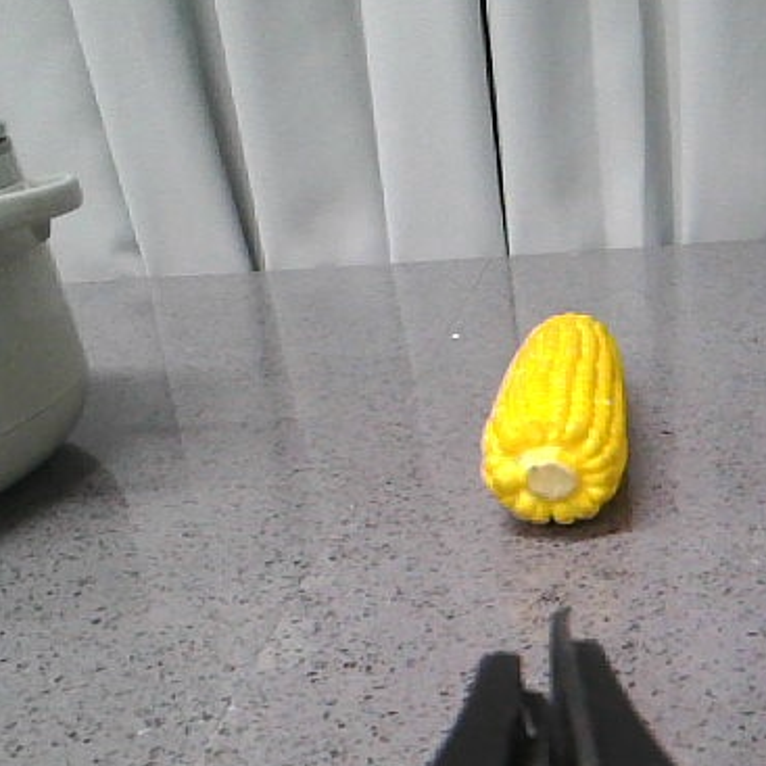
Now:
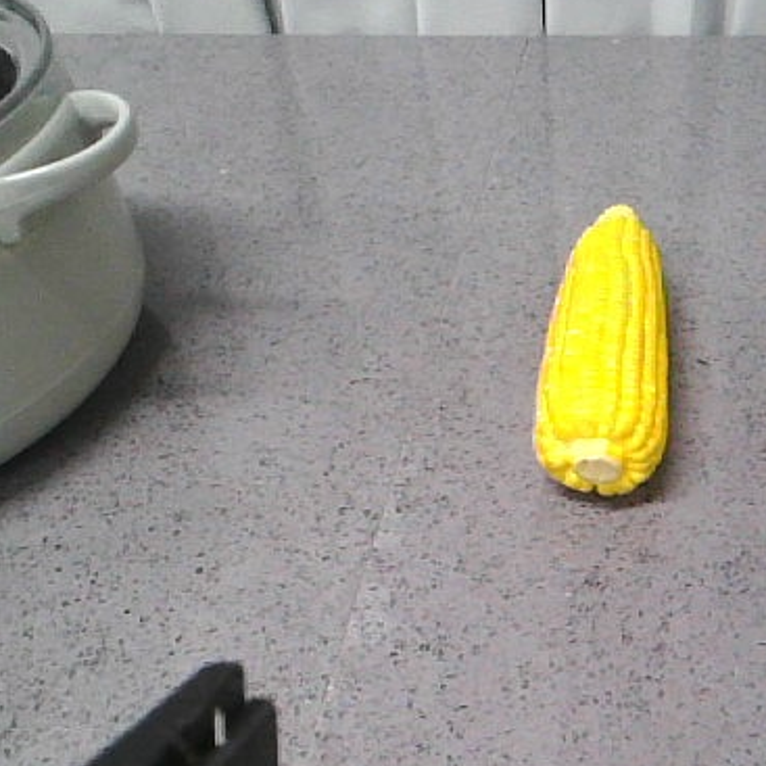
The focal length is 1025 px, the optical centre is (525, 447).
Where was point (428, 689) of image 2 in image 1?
[351, 701]
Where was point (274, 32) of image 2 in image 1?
[254, 270]
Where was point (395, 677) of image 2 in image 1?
[311, 693]
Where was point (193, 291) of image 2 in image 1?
[139, 423]
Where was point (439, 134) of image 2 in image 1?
[403, 314]
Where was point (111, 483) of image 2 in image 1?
[15, 561]
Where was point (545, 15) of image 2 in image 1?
[508, 242]
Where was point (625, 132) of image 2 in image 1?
[583, 301]
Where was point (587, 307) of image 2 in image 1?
[537, 358]
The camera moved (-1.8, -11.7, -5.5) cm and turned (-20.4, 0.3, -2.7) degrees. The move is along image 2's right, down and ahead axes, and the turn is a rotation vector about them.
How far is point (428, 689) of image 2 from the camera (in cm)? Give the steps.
Match in image 1: (351, 701)
Lens distortion: small
Corrected for the turn = (351, 701) rotated by (20.4, -0.3, 2.7) degrees = (346, 322)
Disparity in y = 322 - 689 = -367 px
Pixels from centre = 322 - 447 = -125 px
Depth = (focal length × move down - pixels from centre × move ahead) / disparity = (1025 × (-11.7) - (-125) × (-5.5)) / (-367) = (-11992.5 - 687.5) / (-367) = -12680 / (-367) = 34.6 cm
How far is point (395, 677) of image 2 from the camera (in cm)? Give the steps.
Match in image 1: (311, 693)
Lens distortion: small
Corrected for the turn = (311, 693) rotated by (20.4, -0.3, 2.7) degrees = (307, 313)
Disparity in y = 313 - 677 = -364 px
Pixels from centre = 313 - 447 = -134 px
Depth = (focal length × move down - pixels from centre × move ahead) / disparity = (1025 × (-11.7) - (-134) × (-5.5)) / (-364) = (-11992.5 - 737) / (-364) = -12729.5 / (-364) = 35.0 cm
